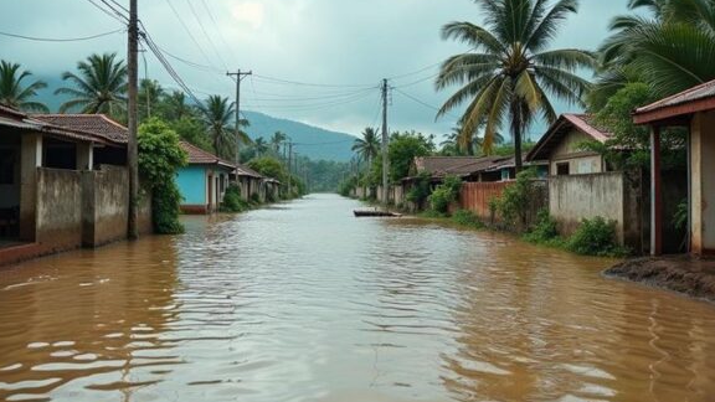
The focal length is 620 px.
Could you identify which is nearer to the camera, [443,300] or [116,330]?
[116,330]

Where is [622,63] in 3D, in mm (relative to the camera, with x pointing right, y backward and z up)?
(7798, -18765, 4062)

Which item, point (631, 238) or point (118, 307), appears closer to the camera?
point (118, 307)

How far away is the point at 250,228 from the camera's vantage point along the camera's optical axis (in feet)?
78.2

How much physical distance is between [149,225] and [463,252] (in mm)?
10869

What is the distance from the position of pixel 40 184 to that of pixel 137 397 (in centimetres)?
1032

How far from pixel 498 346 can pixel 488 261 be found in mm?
7899

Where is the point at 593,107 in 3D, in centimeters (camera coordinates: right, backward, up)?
(800, -2158, 320)

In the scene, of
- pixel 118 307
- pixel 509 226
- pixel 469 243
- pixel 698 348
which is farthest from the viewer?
pixel 509 226

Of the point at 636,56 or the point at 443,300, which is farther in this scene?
the point at 636,56

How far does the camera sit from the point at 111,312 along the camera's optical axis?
770 centimetres

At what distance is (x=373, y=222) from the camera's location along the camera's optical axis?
29.4 meters

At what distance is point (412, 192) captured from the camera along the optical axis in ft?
136

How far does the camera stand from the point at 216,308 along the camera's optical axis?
26.3 ft

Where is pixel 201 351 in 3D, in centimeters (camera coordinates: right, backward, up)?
(-149, -590, -144)

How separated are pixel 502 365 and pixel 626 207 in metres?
10.7

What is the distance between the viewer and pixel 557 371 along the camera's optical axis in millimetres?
5538

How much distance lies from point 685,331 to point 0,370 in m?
7.03

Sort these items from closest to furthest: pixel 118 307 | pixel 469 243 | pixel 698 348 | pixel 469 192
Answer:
pixel 698 348 → pixel 118 307 → pixel 469 243 → pixel 469 192

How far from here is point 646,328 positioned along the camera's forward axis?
7398 mm

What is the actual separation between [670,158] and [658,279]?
18.5 feet

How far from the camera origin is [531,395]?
490 cm

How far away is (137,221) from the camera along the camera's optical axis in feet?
62.1
